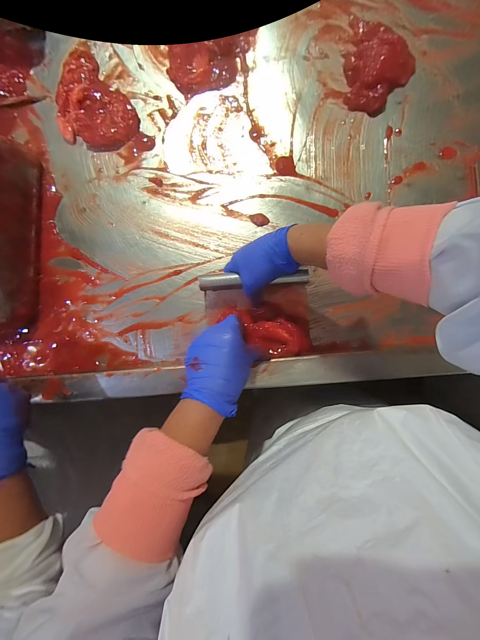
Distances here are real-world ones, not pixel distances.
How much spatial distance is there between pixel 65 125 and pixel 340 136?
451 millimetres

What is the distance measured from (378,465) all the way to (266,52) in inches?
23.72

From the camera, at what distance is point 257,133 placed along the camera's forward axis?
17.30 inches

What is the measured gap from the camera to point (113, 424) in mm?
601

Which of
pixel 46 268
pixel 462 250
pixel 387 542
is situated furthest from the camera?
pixel 46 268

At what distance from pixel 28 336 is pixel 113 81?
0.45m

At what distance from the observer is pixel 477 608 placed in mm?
84

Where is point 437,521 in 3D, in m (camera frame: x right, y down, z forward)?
(0.084, 0.086, 0.115)

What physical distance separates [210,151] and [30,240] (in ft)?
1.03

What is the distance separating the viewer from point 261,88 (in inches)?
17.48

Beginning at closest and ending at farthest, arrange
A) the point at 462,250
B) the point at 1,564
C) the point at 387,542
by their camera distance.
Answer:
the point at 387,542 → the point at 462,250 → the point at 1,564

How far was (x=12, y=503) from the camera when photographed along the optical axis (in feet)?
0.98

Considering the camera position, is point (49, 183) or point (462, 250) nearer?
point (462, 250)

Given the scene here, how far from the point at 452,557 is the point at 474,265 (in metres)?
0.17

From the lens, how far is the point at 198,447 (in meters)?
0.26

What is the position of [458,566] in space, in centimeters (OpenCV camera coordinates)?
(7.8, 8.8, 9.7)

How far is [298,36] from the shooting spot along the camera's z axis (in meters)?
0.45

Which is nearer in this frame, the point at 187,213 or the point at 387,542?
the point at 387,542

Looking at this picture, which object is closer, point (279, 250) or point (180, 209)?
point (279, 250)

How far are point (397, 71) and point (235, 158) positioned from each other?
0.955 feet

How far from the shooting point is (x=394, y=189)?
1.394 ft

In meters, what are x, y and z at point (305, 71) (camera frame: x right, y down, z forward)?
(0.109, -0.411, 0.448)

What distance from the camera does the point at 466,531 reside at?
0.357 ft
